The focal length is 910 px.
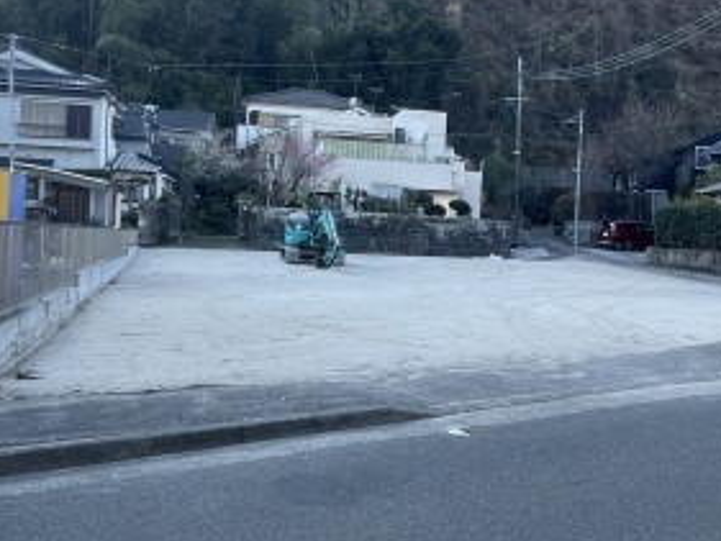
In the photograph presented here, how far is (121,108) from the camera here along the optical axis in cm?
4920

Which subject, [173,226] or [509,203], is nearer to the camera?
[173,226]

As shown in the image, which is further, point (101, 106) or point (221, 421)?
point (101, 106)

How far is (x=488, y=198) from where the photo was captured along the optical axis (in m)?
56.7

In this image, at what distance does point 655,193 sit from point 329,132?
2181 centimetres

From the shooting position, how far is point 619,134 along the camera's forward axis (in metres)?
59.8

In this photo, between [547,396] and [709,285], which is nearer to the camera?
[547,396]

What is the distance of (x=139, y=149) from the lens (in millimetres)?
47062

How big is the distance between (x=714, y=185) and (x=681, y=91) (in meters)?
30.3

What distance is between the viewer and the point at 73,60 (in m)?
55.9

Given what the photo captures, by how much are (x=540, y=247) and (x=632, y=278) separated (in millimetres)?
19330

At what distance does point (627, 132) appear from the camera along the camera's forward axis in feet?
195

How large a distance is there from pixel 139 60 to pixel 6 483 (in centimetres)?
5369

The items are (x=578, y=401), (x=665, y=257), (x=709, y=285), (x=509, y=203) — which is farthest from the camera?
(x=509, y=203)

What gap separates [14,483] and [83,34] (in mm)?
55171

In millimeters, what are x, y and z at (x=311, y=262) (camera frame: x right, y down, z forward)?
(-1380, -245, 27608)

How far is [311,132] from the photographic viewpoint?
164 feet

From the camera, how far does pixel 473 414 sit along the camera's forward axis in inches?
305

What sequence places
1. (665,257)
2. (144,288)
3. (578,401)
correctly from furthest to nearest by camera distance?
(665,257)
(144,288)
(578,401)

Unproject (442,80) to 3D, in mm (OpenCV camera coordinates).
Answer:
(5726, -13098, 62531)

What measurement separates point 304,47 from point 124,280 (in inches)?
1682

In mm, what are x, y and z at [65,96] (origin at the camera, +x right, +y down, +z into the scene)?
(-12377, -7459, 40795)

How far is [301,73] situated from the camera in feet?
197
